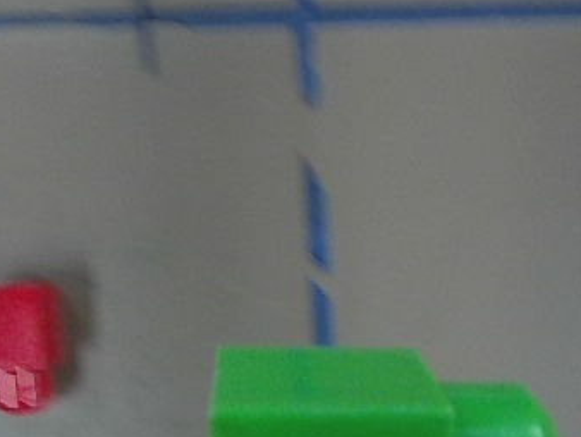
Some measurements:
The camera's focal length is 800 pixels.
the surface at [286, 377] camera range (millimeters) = 129
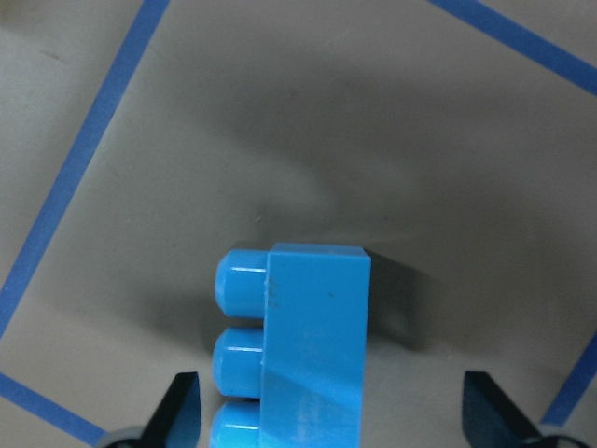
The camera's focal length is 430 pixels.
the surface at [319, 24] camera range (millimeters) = 179
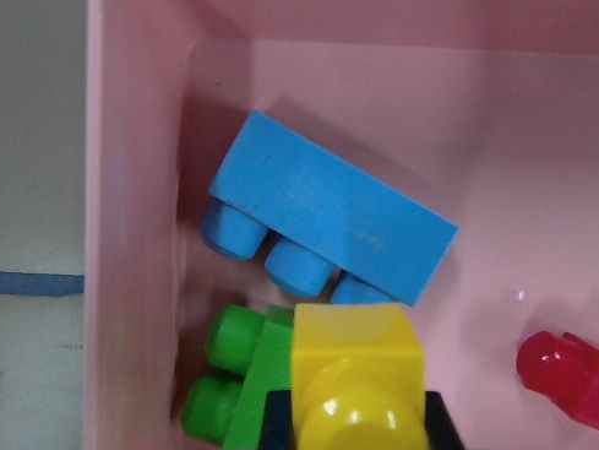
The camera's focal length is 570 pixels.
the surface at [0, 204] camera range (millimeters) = 254
